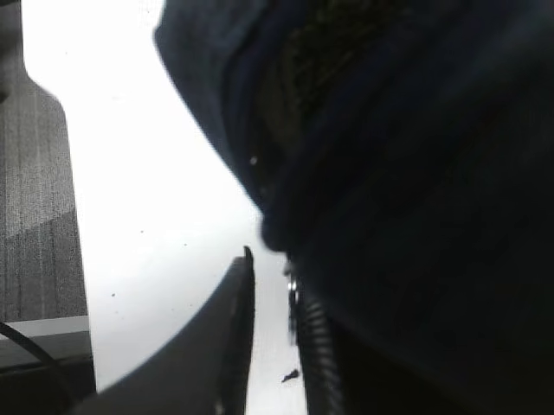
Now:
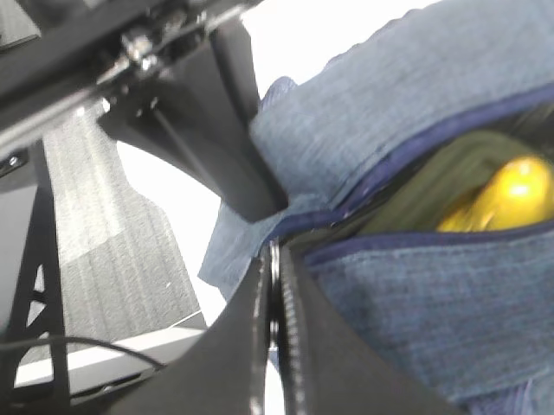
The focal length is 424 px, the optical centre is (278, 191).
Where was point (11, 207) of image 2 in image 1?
out of view
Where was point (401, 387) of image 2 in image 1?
on the gripper
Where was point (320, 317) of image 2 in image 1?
on the gripper
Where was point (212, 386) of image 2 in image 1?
on the gripper
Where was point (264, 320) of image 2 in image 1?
on the gripper
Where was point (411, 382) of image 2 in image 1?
on the gripper
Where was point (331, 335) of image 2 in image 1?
on the gripper
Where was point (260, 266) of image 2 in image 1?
on the gripper
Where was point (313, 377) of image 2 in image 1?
on the gripper
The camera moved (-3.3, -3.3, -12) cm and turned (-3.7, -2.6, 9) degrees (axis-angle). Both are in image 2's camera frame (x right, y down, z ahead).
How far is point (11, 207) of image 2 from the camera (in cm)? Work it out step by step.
In image 1: out of view, so can't triangulate
Depth ≈ 40.0 cm
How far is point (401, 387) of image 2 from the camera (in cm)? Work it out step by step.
In image 1: it moves with the camera, so can't triangulate
Depth ≈ 6.2 cm
